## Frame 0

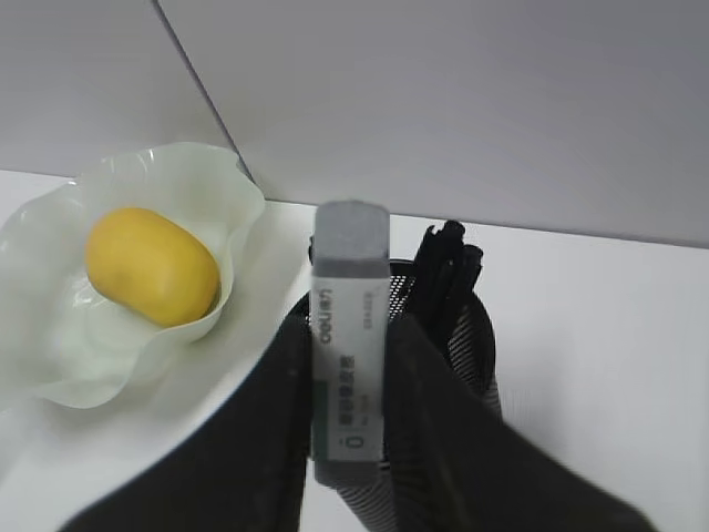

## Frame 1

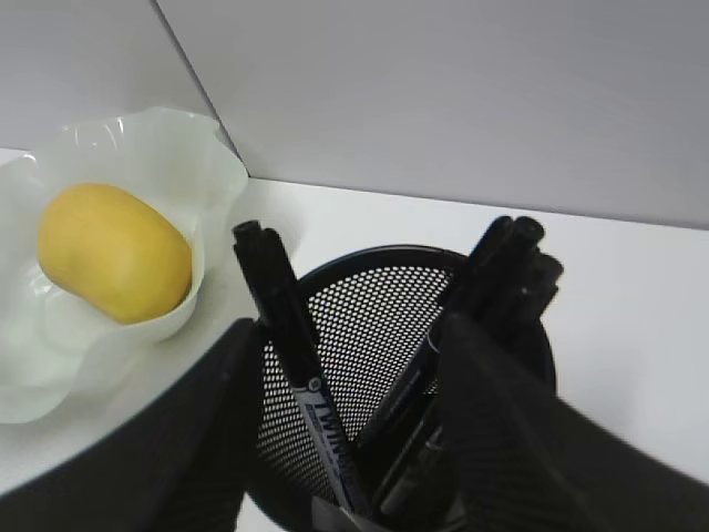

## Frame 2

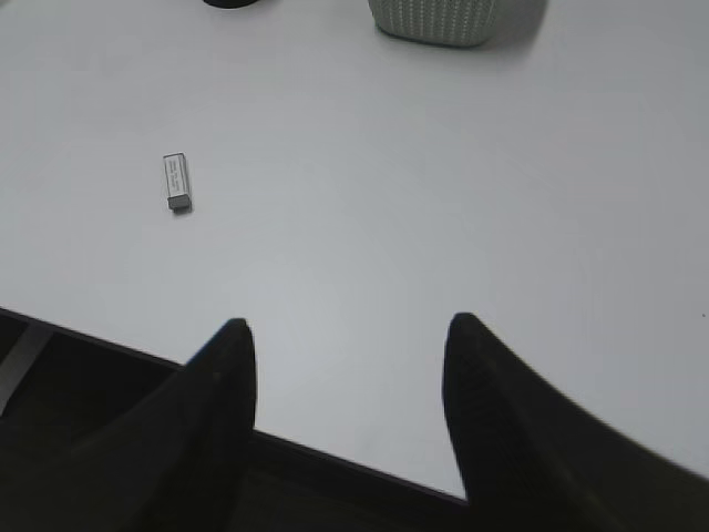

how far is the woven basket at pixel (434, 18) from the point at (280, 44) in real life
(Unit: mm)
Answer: About 152 millimetres.
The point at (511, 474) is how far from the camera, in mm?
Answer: About 80 millimetres.
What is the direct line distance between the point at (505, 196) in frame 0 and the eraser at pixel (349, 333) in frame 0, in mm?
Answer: About 241 millimetres.
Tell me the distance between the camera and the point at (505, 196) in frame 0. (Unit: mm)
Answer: About 327 millimetres.
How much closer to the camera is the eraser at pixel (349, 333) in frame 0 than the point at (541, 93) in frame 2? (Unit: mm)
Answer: 377 millimetres.
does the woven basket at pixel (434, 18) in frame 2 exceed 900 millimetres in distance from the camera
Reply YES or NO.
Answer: NO.
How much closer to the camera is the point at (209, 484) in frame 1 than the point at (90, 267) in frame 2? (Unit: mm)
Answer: 317 millimetres.
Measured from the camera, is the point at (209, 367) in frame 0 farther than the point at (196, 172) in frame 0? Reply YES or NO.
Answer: NO.
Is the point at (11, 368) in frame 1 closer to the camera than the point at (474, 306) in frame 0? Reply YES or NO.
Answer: NO.
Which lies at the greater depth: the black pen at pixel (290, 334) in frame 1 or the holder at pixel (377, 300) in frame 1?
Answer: The holder.
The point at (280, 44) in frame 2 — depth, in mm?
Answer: About 538 millimetres.
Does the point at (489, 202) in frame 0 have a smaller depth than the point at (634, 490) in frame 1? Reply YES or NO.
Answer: NO.
